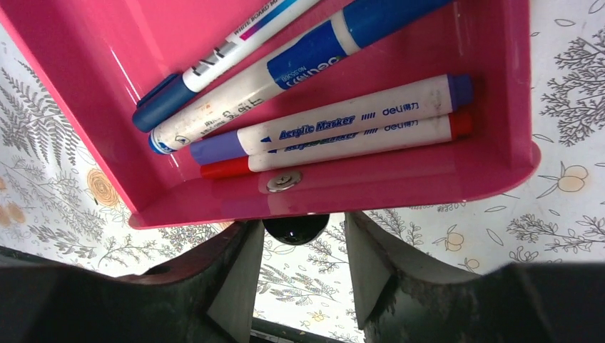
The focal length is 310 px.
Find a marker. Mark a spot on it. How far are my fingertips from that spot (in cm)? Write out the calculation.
Where the fingertips would meet: pixel (303, 213), depth ≈ 14.9 cm
Marker: pixel (370, 18), depth ≈ 9.6 cm
Ahead = object depth - fingertip depth = 9.6 - 14.9 = -5.3 cm
Right of the fingertips ≈ 2.1 cm
Down from the fingertips ≈ -6.7 cm
Distance = sqrt(ahead^2 + right^2 + down^2) = sqrt((-5.3)^2 + 2.1^2 + (-6.7)^2) = 8.8 cm
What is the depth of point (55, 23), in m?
0.130
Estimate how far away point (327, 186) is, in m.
0.113
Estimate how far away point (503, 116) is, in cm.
8.6
